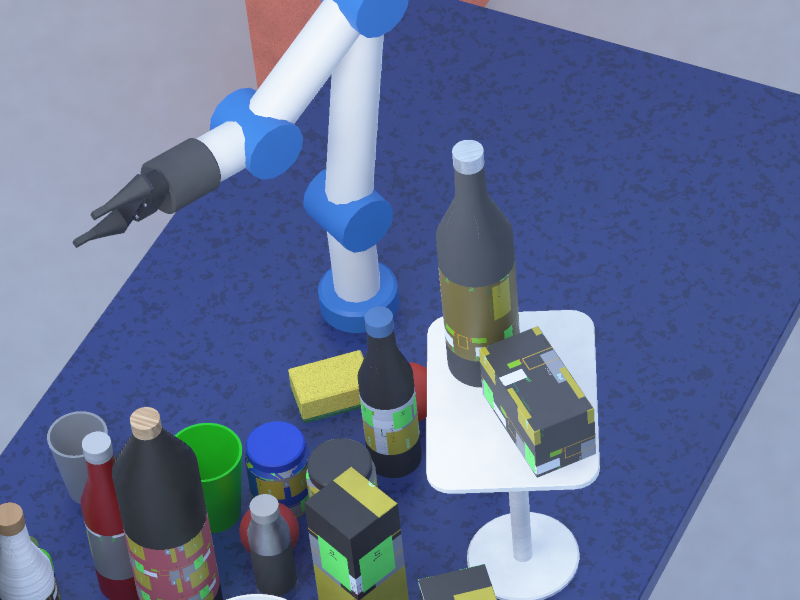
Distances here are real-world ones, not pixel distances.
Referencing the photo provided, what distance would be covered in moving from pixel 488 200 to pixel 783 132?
838 mm

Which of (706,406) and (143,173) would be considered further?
(706,406)

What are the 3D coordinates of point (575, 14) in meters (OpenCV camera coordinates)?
(0.294, -0.478, 5.386)

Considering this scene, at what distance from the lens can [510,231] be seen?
123.82 inches

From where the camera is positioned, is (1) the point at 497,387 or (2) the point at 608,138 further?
(2) the point at 608,138

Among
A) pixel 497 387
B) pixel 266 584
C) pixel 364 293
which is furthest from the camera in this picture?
pixel 364 293

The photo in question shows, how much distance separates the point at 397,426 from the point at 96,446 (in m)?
0.357

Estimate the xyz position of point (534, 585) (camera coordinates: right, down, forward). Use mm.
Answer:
(143, 303, 3413)

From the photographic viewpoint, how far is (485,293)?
124.47 inches

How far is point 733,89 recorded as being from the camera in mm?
3913

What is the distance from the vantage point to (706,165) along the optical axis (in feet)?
12.560

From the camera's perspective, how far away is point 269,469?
3440 mm

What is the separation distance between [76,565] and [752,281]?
2.766ft

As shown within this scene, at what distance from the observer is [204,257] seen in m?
3.786

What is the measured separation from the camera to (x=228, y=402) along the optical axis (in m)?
3.629

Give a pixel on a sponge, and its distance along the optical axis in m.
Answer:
[327, 386], 3.586 m

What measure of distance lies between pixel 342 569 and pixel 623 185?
74.2cm

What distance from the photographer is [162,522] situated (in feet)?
10.700
